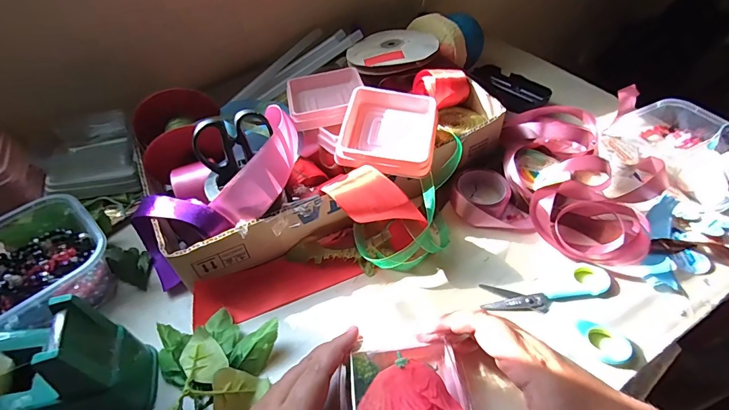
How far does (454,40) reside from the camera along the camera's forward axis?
1.652 feet

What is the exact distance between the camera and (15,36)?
0.411m

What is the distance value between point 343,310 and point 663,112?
0.471 metres

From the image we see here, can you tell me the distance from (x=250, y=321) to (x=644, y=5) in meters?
1.115

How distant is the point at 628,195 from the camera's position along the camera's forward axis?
0.404 meters

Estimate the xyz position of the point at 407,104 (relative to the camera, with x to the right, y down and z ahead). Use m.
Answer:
(0.045, -0.106, 0.412)

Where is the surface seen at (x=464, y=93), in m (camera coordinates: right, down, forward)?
(0.115, -0.128, 0.449)

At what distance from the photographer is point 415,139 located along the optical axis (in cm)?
38.0

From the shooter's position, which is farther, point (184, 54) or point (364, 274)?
point (184, 54)

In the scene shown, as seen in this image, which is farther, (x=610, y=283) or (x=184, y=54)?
(x=184, y=54)

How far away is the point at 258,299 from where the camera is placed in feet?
1.163

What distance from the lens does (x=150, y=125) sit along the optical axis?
0.413m

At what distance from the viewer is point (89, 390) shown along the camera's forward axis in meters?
0.249

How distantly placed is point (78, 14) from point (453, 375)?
1.805 ft

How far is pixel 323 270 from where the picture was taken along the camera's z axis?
1.221 feet

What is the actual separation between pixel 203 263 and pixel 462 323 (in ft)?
0.729

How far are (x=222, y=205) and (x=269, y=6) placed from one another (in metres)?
0.379

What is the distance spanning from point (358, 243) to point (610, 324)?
0.223 meters

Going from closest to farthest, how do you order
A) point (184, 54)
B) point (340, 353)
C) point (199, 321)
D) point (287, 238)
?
point (340, 353) → point (199, 321) → point (287, 238) → point (184, 54)

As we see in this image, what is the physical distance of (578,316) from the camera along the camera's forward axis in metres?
0.329

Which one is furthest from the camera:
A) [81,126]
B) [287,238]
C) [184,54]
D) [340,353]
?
[184,54]

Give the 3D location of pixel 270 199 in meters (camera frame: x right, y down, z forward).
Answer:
(-0.082, -0.005, 0.339)

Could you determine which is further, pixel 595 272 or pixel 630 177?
pixel 630 177
